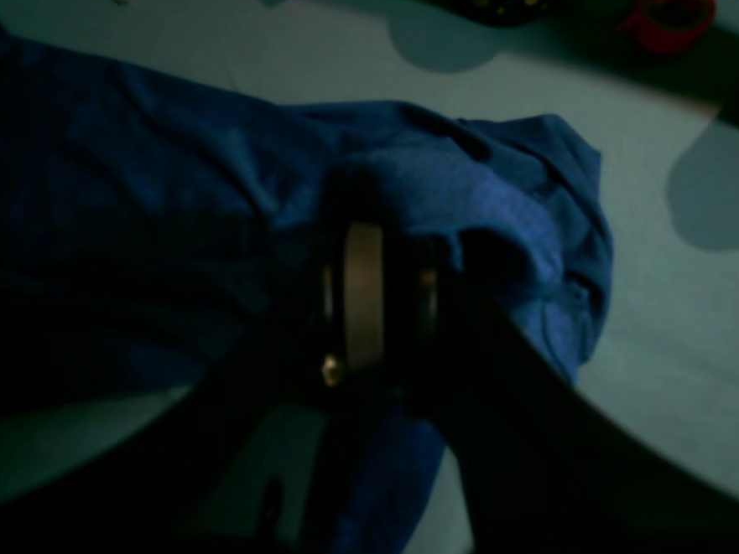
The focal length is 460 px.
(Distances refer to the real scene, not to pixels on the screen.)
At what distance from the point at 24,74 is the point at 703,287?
47.1cm

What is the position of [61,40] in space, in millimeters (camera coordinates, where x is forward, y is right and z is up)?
(356, -233, 180)

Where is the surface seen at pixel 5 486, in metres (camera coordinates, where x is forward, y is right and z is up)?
(0.278, -0.216, -0.124)

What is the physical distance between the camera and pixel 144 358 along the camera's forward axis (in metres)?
0.282

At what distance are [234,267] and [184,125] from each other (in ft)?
0.362

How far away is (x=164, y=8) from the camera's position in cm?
35.3

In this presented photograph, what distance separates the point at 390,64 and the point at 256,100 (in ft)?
0.313

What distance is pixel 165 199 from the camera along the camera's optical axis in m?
0.304

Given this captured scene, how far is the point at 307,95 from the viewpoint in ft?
1.051

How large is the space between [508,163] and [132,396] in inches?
10.31

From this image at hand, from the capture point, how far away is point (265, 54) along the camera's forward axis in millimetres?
332

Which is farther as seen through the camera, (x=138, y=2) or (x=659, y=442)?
(x=138, y=2)

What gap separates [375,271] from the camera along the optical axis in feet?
0.297

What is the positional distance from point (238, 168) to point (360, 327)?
0.243 meters

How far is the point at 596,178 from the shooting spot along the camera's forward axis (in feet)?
0.887

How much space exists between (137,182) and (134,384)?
0.131 m

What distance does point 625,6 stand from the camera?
29.8cm

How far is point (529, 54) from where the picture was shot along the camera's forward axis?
299mm

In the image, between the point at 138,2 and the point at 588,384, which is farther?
the point at 138,2

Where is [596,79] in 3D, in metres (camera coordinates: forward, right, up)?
(0.289, 0.146, 0.127)

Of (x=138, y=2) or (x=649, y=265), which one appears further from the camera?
(x=138, y=2)
